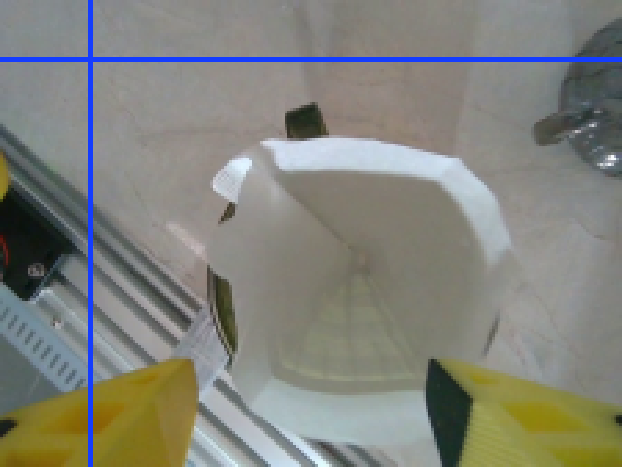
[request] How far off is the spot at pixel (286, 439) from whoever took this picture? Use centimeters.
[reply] Estimated at 32.1 centimetres.
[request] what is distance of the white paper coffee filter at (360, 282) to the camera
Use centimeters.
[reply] Depth: 19.7 centimetres.
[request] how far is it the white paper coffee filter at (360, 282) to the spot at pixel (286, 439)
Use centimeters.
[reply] ~19.9 centimetres
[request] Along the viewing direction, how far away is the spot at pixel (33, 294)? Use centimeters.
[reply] The depth is 33.9 centimetres.
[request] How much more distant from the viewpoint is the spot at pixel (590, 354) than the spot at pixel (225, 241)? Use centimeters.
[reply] Approximately 15.6 centimetres.
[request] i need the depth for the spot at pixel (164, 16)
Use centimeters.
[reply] 31.0 centimetres or so.
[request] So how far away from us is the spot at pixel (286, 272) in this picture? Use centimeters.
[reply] 14.8 centimetres.
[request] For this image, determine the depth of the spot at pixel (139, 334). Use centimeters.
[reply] The spot at pixel (139, 334) sits about 33.6 centimetres away.
